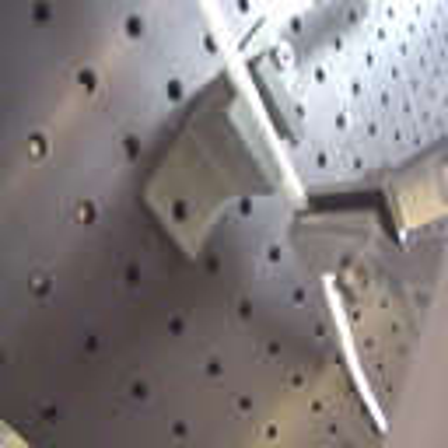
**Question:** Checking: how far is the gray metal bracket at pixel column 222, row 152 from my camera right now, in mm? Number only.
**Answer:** 136

